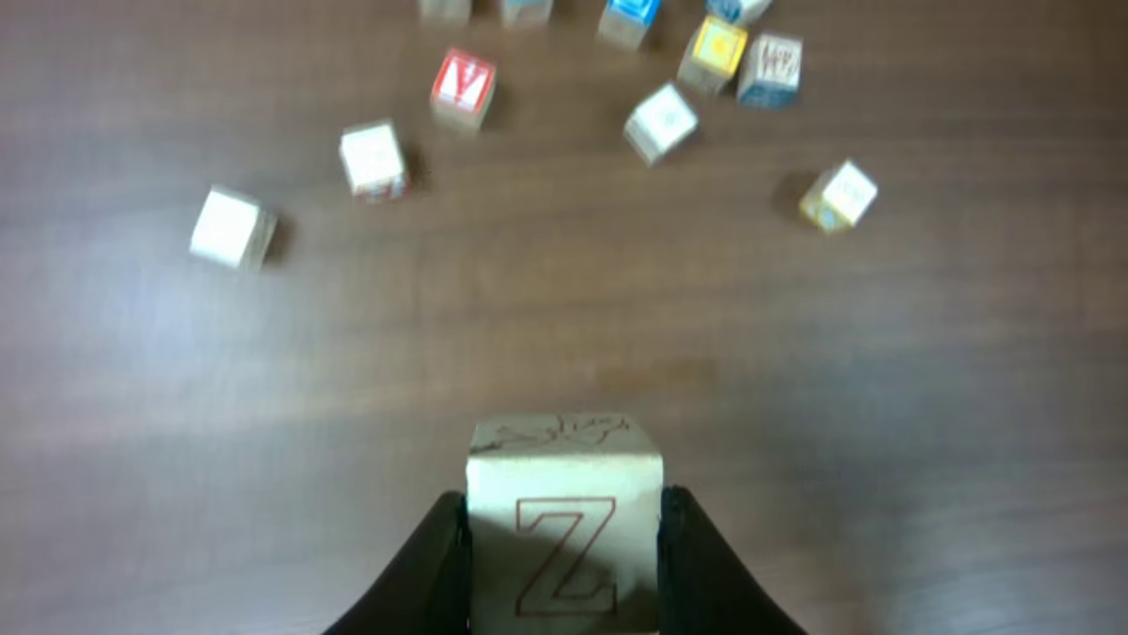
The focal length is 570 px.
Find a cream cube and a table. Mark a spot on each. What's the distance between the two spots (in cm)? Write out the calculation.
Cream cube: at (374, 161), depth ~ 32.9 cm
Table: at (987, 443), depth ~ 40.5 cm
Difference across the image ~ 45.0 cm
Depth difference = 40.5 - 32.9 = 7.6 cm
Distance = sqrt(difference across the image**2 + depth difference**2) = sqrt(45.0**2 + 7.6**2) = 45.6 cm
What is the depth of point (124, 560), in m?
0.330
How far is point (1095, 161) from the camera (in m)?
0.427
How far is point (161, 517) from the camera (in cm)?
33.4
